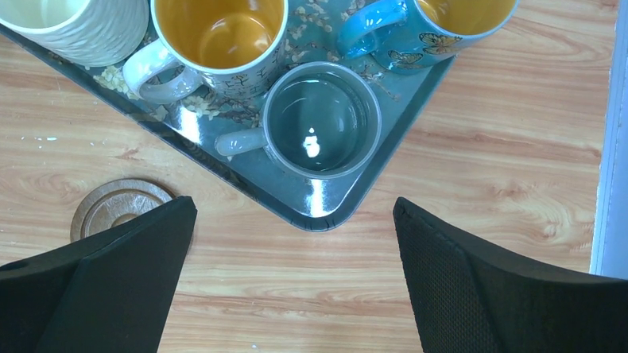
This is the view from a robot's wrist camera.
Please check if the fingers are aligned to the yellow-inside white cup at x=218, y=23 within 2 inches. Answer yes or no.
No.
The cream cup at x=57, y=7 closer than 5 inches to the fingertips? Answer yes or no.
No.
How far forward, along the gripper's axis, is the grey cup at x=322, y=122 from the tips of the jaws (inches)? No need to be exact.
7
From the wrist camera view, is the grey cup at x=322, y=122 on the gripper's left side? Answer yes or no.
No.
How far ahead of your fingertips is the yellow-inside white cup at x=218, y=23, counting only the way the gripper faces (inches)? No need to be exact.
9
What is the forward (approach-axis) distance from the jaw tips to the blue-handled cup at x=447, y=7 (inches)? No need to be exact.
9
